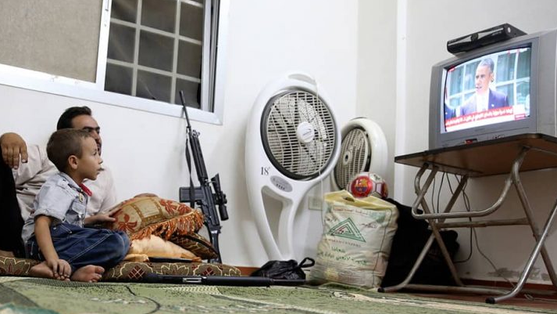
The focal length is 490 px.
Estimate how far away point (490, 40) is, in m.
2.096
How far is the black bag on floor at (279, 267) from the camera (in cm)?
244.5
